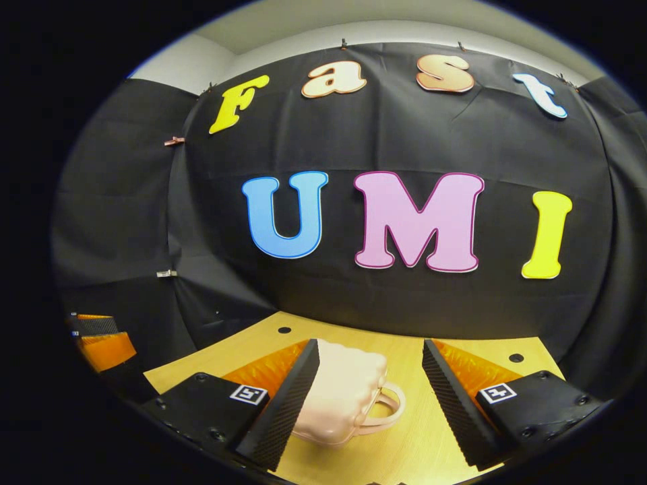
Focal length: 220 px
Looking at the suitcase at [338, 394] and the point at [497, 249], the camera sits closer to the suitcase at [338, 394].
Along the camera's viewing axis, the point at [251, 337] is 736mm out.
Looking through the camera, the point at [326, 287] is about 708mm away.
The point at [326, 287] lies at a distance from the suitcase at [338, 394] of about 437mm.
